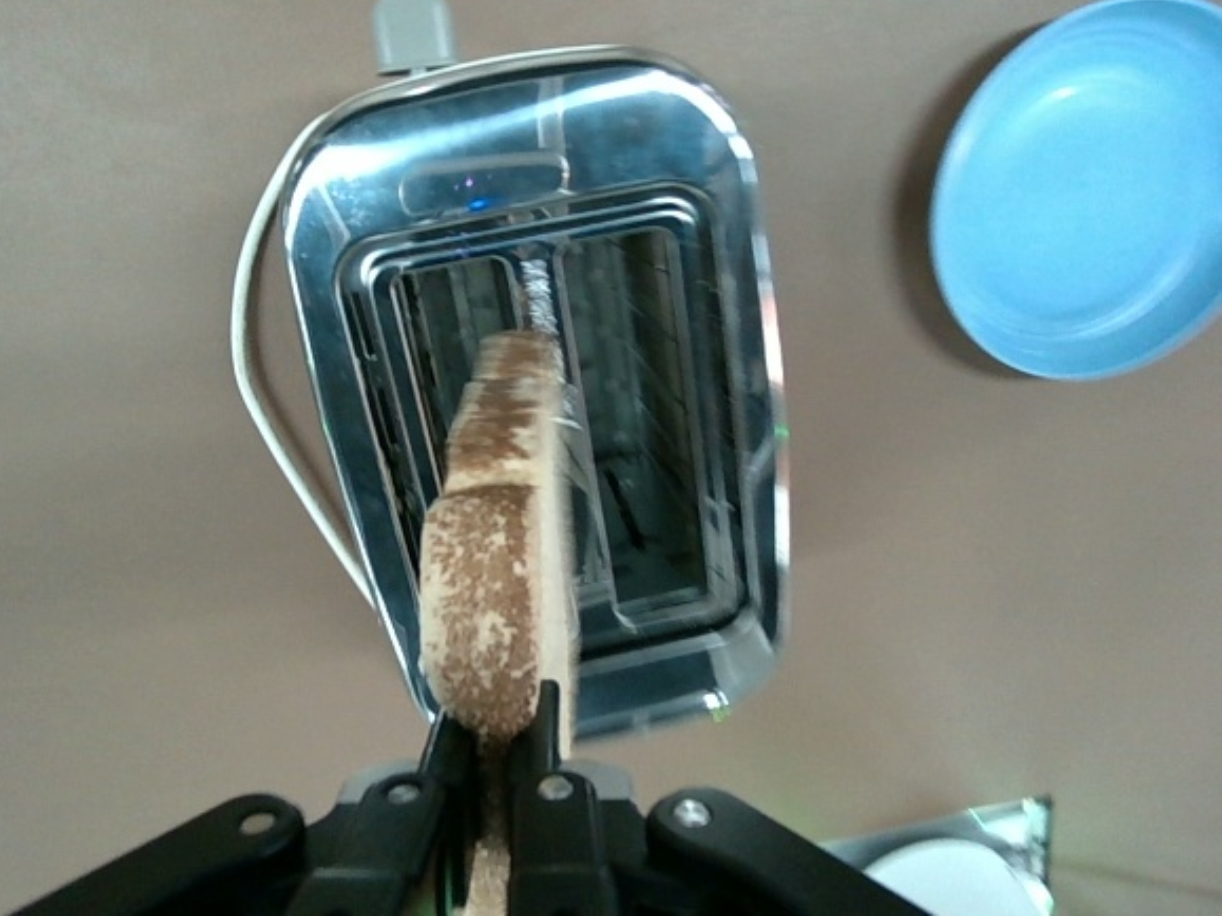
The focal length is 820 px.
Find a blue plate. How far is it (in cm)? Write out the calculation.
Position in the image: (1096, 188)
Endpoints: (1075, 11), (1075, 378)
Size in the image = 378 - 11 = 367 px
Physical size ≈ 19.5 cm
Depth = focal length · physical size / size in the image = 820 · 19.5 / 367 = 43.6 cm
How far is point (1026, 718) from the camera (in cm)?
57.1
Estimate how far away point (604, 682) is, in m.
0.305
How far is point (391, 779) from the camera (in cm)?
12.1
